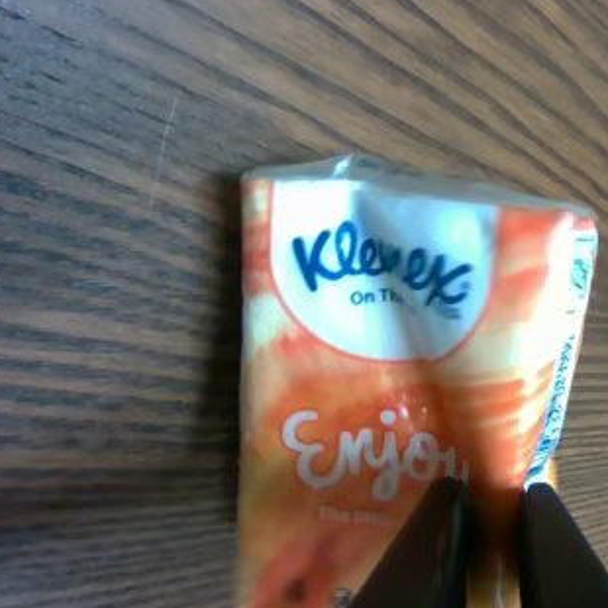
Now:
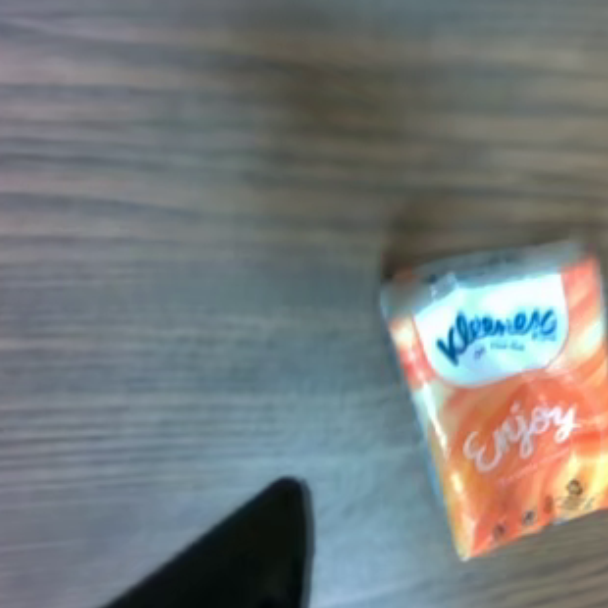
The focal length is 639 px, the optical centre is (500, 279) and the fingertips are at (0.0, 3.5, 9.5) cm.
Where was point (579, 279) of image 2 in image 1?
[528, 235]
